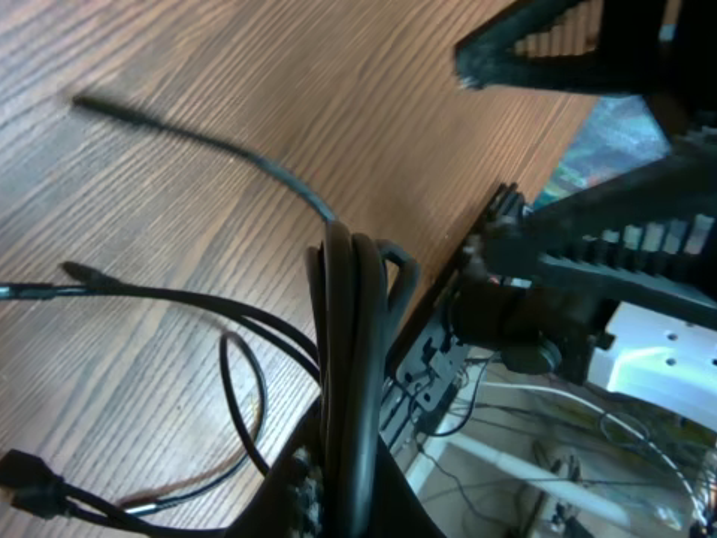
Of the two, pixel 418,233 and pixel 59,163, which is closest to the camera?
Pixel 59,163

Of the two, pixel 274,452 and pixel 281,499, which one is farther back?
Pixel 274,452

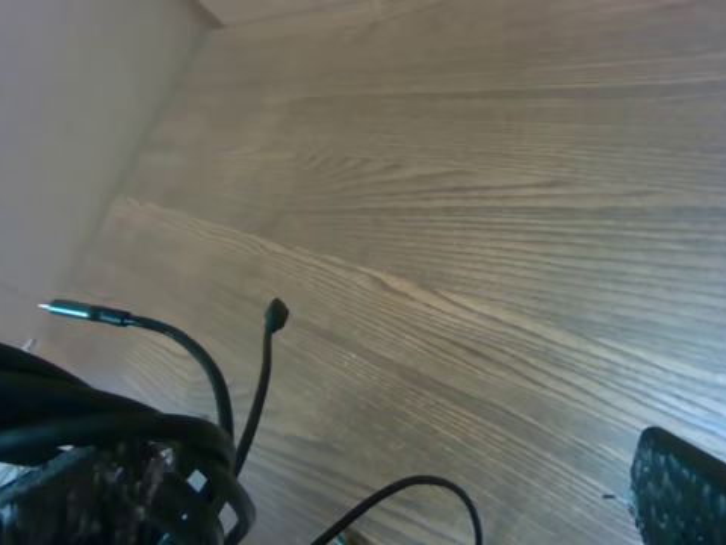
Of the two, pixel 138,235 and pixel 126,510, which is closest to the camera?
Pixel 126,510

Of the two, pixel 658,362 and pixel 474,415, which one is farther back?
Pixel 474,415

